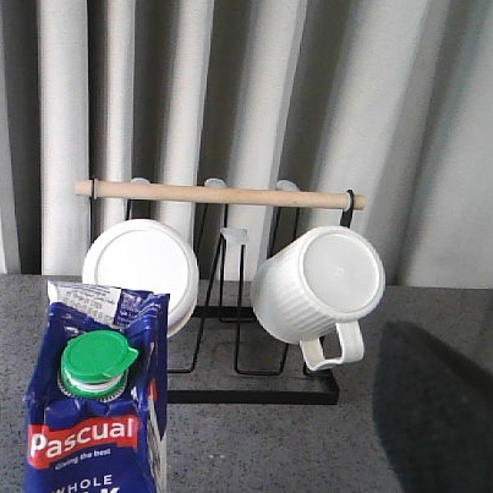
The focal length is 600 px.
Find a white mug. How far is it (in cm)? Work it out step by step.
Location: (324, 281)
Edge pixels: (288, 245), (362, 351)
Size in pixels = sqrt((362 - 288)^2 + (351 - 245)^2) = 129 px
Physical size: about 9.8 cm
Depth = focal length * physical size / size in pixels = 600 * 9.8 / 129 = 45.6 cm
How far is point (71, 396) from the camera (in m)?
0.27
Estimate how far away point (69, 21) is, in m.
0.56
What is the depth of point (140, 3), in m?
0.57
